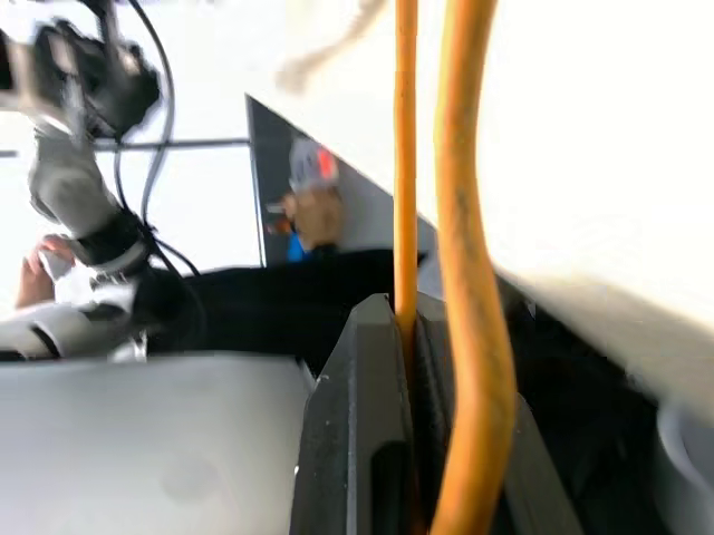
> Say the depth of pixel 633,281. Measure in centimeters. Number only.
9.0
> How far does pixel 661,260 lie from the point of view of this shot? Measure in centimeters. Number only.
8.5
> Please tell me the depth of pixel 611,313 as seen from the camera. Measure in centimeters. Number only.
9.5
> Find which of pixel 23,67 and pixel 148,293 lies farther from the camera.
pixel 148,293
